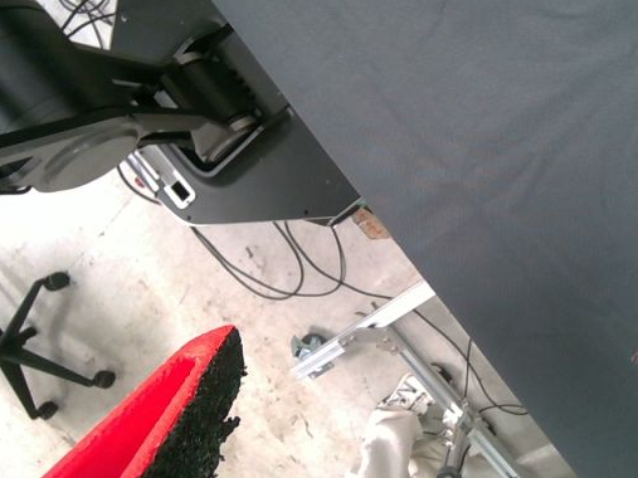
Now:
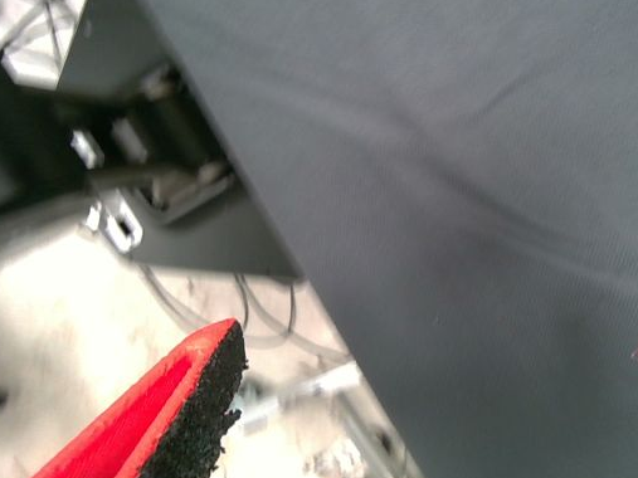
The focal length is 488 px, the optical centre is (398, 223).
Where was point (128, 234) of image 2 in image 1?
[184, 199]
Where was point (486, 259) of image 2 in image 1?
[360, 3]
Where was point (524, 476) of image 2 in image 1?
[426, 176]
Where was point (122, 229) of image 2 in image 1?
[178, 195]
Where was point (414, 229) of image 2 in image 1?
out of view
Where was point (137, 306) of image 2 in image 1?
[207, 278]
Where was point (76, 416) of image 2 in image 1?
hidden
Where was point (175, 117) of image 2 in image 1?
[204, 80]
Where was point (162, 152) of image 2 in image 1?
[196, 109]
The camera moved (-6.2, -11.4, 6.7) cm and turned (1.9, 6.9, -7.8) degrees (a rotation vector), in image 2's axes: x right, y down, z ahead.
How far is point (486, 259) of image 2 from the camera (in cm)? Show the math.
Same point in image 1: (360, 3)
Lens distortion: small
Corrected for the turn = (360, 3) rotated by (-1.9, -6.9, 7.8) degrees = (331, 12)
Shift in y = 12 - 259 = -247 px
Pixels from centre = 12 - 223 = -211 px
Depth = (focal length * move down - pixels from centre * move ahead) / shift = (488 * (-11.4) - (-211) * 6.7) / (-247) = (-5563.2 - (-1413.7)) / (-247) = -4149.5 / (-247) = 16.8 cm
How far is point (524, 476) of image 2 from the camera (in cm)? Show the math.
Same point in image 1: (426, 176)
Lens distortion: small
Corrected for the turn = (426, 176) rotated by (-1.9, -6.9, 7.8) degrees = (372, 192)
Shift in y = 192 - 476 = -284 px
Pixels from centre = 192 - 223 = -31 px
Depth = (focal length * move down - pixels from centre * move ahead) / shift = (488 * (-11.4) - (-31) * 6.7) / (-284) = (-5563.2 - (-207.7)) / (-284) = -5355.5 / (-284) = 18.9 cm
